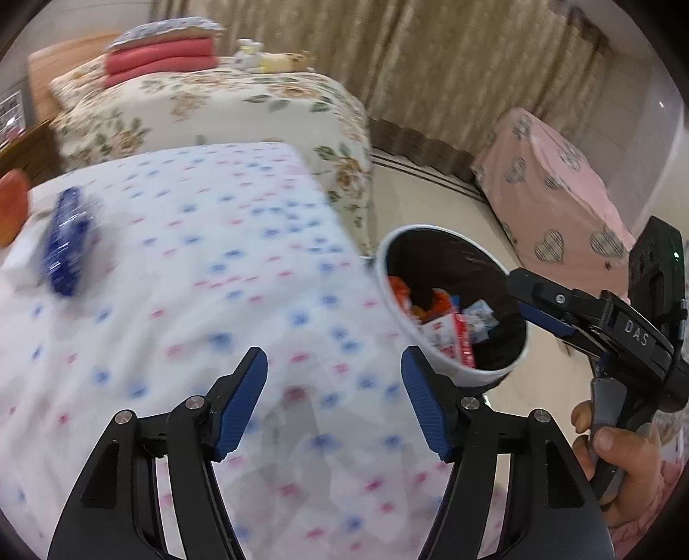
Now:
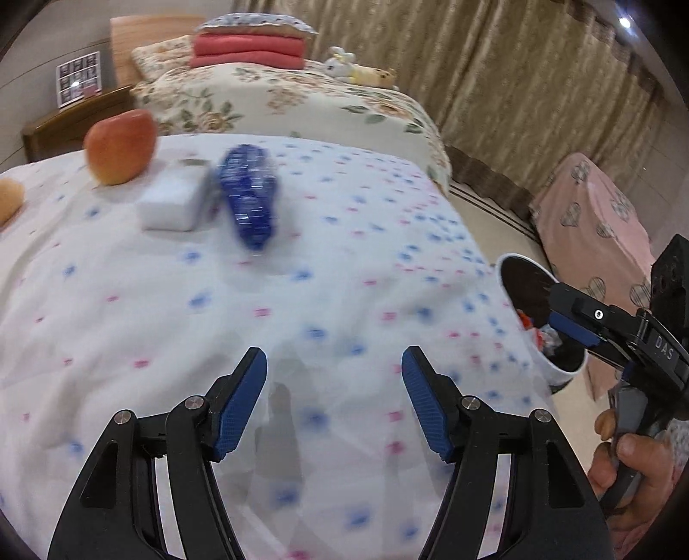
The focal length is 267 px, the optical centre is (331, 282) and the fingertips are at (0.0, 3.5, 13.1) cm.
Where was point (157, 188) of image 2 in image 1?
[14, 252]
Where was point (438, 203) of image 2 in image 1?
[294, 187]
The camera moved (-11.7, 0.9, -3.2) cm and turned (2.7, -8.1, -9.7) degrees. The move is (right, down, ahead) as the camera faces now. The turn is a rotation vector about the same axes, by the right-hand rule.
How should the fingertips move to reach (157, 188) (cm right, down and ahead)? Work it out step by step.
Same point in image 1: (14, 252)
Lens distortion: too large to triangulate
Depth by eye ~ 17.0 cm
Right of the camera ~ -13.9 cm
Down from the camera ~ -7.5 cm
From the fingertips = (right, down, depth) - fingertips = (-13.9, -7.5, 17.0) - (0.0, 3.5, 13.1) = (-13.9, -11.0, 3.9) cm
Between the fingers? no
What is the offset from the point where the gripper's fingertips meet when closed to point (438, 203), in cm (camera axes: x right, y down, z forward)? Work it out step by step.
Same point in image 1: (294, 187)
Lens distortion: too large to triangulate
Depth by eye ~ 30.2 cm
Right of the camera ~ 13.3 cm
Down from the camera ~ -9.9 cm
From the fingertips = (right, down, depth) - fingertips = (13.3, -9.9, 30.2) - (0.0, 3.5, 13.1) = (13.3, -13.4, 17.1) cm
Between the fingers? no
